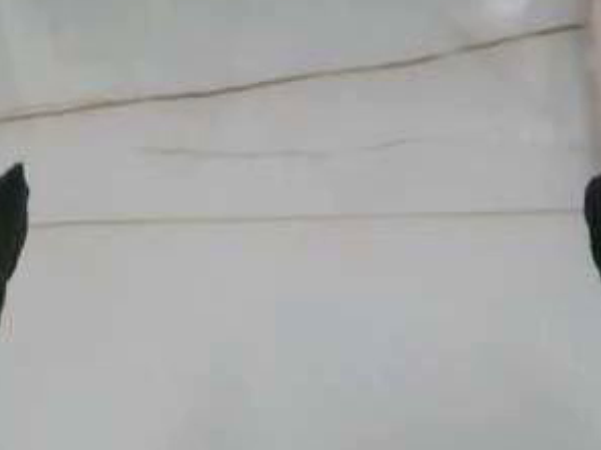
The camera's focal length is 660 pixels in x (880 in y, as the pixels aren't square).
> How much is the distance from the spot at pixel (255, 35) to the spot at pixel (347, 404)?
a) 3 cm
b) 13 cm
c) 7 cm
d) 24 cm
d) 24 cm
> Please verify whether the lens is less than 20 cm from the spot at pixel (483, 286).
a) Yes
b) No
b) No
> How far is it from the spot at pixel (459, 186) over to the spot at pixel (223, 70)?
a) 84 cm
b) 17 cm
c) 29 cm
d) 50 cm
b) 17 cm
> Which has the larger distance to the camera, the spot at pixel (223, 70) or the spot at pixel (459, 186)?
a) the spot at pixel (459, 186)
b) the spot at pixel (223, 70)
b) the spot at pixel (223, 70)
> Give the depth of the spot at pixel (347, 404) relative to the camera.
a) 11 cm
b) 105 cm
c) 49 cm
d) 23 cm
d) 23 cm
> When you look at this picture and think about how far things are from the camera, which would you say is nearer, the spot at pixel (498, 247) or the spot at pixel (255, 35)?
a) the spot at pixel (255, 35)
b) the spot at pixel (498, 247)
b) the spot at pixel (498, 247)
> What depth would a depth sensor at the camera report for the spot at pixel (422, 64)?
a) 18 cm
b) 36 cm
b) 36 cm
